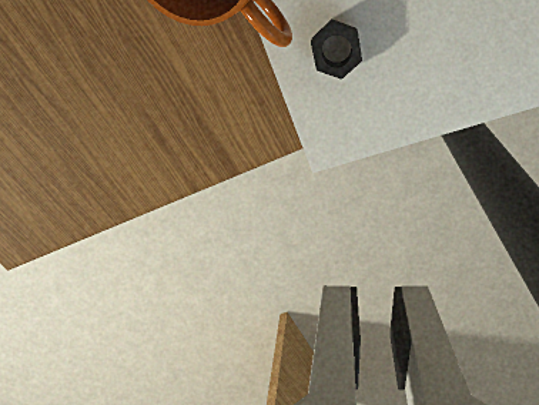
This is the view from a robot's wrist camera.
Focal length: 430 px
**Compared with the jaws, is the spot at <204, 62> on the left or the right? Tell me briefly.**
The spot at <204, 62>? left.

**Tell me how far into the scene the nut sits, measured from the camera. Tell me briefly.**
359 mm, roughly.

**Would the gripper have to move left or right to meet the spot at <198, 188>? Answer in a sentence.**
It's left for the spot at <198, 188>.

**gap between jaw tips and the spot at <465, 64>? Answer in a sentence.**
I estimate 331 mm.

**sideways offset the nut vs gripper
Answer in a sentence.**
That's 4 mm left.

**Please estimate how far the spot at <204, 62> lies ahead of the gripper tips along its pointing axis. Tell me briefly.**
About 317 mm along the axis.

